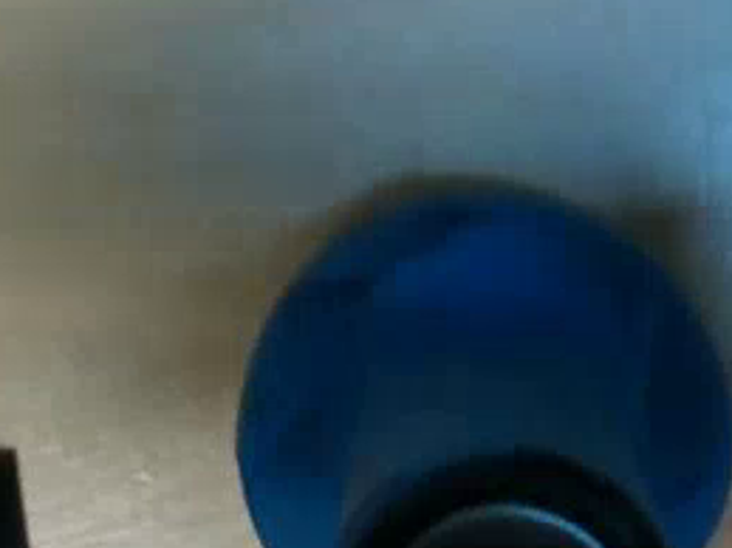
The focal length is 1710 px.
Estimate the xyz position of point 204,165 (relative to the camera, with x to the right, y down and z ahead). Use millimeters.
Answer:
(-17, -12, 183)

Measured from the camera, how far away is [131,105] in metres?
0.183

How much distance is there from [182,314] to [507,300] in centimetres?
4.0

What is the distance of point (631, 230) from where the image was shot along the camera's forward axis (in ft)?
0.598

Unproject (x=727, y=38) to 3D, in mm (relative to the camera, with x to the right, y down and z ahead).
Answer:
(39, -25, 180)

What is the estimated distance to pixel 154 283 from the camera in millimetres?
185

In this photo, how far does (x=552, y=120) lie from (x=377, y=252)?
25 millimetres

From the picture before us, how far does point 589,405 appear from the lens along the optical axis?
0.461ft

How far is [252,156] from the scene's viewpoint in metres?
0.183

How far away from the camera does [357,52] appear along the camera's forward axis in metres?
0.181

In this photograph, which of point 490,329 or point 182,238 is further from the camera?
point 182,238

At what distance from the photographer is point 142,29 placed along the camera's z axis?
0.182 meters

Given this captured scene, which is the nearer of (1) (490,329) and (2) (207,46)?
(1) (490,329)

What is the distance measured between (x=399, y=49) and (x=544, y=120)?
1.7 cm

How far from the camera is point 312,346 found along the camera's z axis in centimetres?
17.1

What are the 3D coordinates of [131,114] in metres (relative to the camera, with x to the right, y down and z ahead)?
(-0.025, -0.017, 0.183)

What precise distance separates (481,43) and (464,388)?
5.1cm

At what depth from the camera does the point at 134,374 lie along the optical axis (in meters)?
0.186

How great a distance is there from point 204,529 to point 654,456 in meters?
0.051

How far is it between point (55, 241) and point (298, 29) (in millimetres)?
34
